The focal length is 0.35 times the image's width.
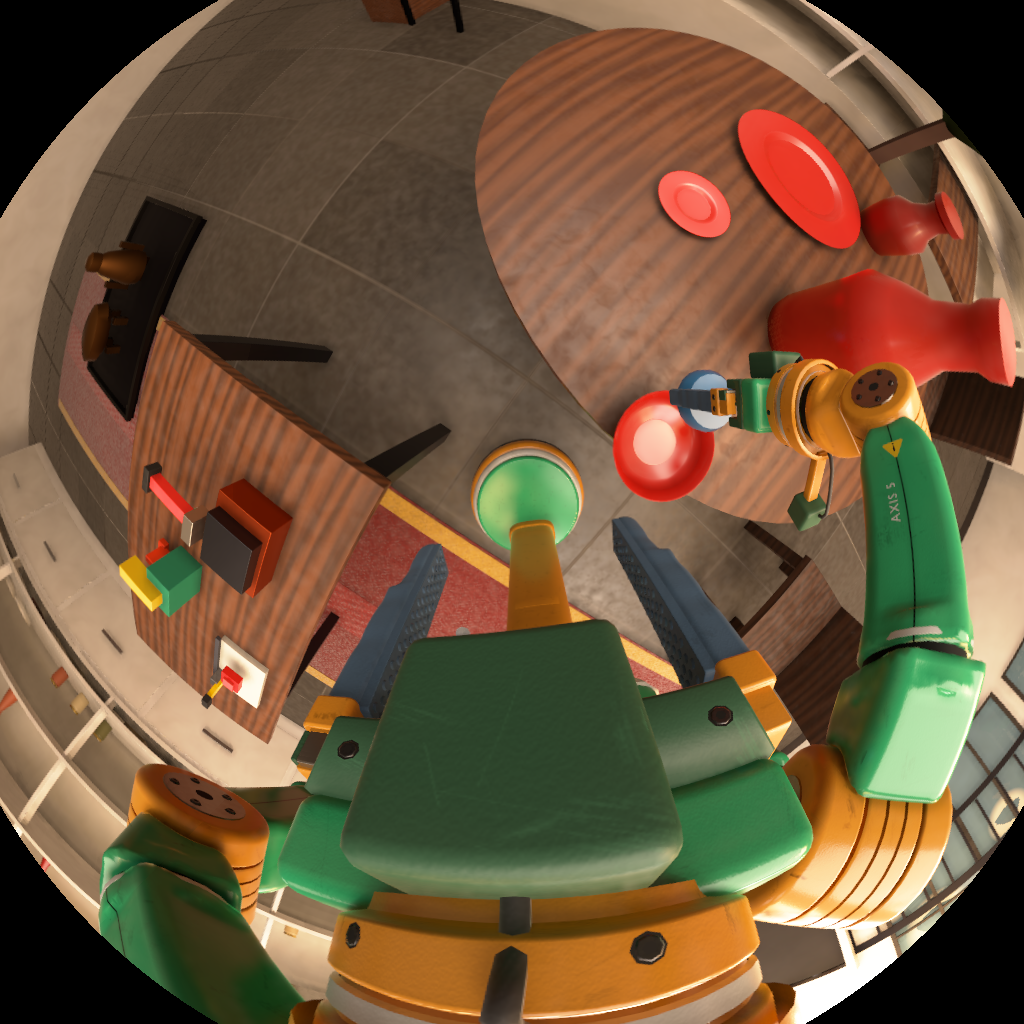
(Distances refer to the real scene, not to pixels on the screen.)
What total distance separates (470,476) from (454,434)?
17.5cm

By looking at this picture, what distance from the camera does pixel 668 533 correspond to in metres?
1.44

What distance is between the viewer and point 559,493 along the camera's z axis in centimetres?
118.3

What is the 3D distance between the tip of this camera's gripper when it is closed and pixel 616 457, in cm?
38.5

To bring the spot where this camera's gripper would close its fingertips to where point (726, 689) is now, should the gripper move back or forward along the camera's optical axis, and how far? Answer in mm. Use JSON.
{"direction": "back", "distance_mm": 116}

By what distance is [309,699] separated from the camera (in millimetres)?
1916

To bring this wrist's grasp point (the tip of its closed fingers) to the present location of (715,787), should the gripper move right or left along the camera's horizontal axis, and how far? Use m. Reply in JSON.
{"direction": "right", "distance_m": 0.022}

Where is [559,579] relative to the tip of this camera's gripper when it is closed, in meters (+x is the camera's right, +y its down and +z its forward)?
(0.109, 0.150, 0.693)

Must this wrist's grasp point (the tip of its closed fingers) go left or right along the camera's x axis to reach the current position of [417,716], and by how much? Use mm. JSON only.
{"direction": "left", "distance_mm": 18}

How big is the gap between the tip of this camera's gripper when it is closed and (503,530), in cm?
106.6

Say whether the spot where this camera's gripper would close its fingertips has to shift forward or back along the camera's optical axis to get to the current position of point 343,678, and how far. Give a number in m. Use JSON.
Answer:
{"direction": "back", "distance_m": 0.084}

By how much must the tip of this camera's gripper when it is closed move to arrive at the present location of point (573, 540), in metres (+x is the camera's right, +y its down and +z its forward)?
(0.248, 0.102, 1.293)

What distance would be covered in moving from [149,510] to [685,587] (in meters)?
1.12

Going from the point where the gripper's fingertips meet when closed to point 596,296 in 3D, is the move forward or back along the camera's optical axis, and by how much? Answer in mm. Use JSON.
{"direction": "forward", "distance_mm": 295}

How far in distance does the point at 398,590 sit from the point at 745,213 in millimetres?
778

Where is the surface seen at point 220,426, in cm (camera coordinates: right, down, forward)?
(-57.2, -16.8, 51.9)

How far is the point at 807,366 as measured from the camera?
0.16m

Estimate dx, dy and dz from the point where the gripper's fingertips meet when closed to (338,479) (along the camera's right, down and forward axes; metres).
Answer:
(-0.303, -0.072, 0.388)

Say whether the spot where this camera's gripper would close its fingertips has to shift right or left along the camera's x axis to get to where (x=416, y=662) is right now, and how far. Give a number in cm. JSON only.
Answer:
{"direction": "left", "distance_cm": 2.1}

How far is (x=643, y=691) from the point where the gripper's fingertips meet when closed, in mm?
232
